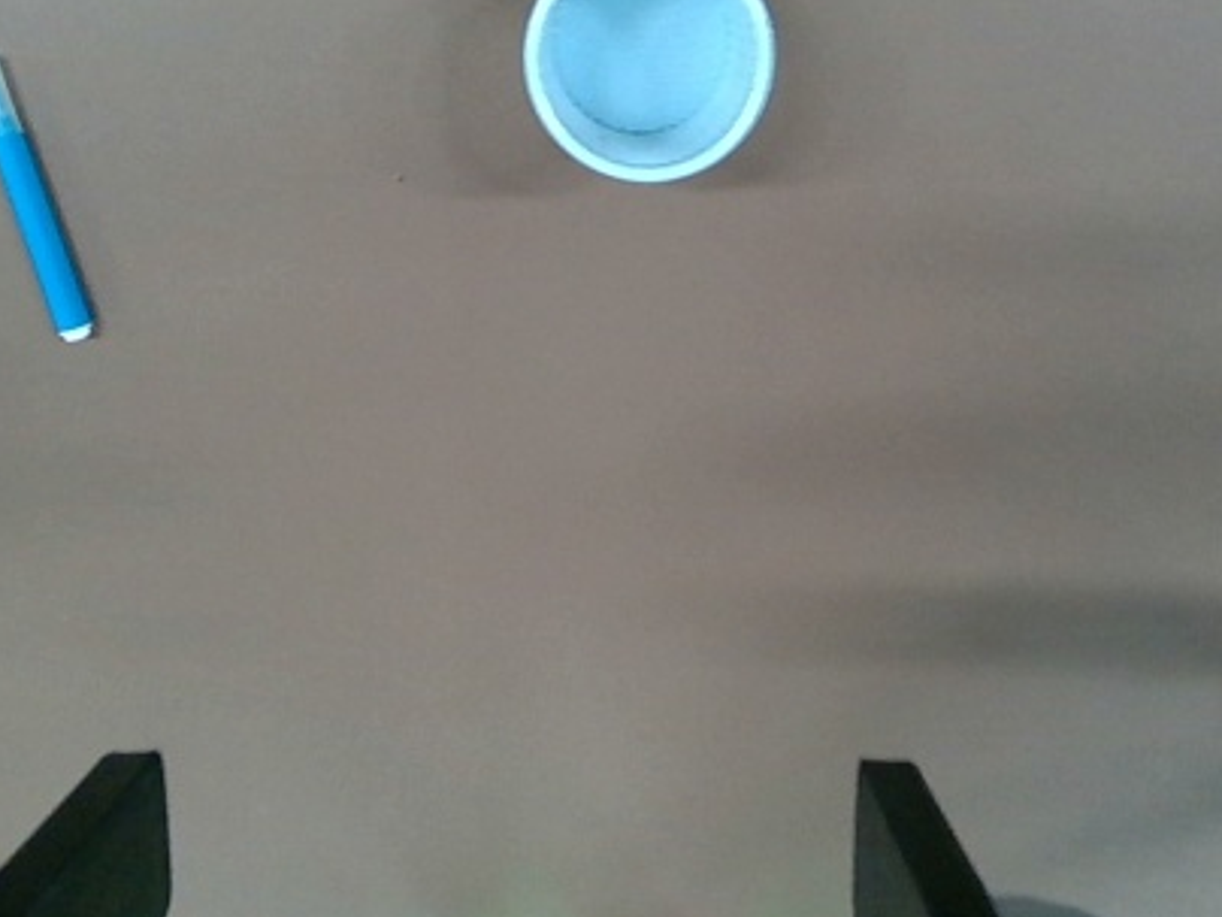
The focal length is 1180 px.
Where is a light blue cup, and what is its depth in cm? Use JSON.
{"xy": [651, 40], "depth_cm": 51.5}
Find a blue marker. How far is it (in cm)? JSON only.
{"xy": [1, 122], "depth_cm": 52.2}
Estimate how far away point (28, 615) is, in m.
0.61
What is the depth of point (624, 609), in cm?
60.8
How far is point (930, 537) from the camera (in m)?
0.60
